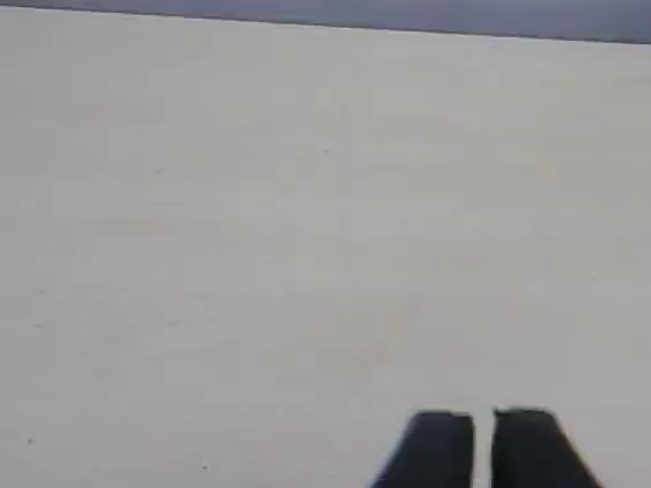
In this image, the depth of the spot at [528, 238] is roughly 0.469 meters.
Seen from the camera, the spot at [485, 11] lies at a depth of 0.690 meters.
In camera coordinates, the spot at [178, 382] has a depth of 0.387 meters.
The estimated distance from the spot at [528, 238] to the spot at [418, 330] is 0.088 meters.
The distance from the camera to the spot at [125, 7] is 0.708 meters.
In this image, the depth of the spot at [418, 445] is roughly 0.102 meters.
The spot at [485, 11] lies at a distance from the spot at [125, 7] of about 0.236 meters.
